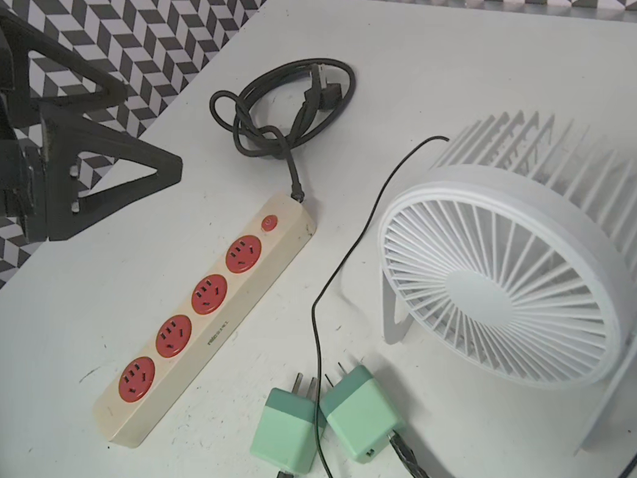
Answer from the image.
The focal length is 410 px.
Would a 1.1 in slot accommodate the power strip widthwise? (yes/no)

no

Is the tabletop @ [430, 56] nearer to the camera than the white fan, or the other way round?

white fan

How far does the power strip lie from the point of view of this shot (inches)? Round it. Just the number.

14

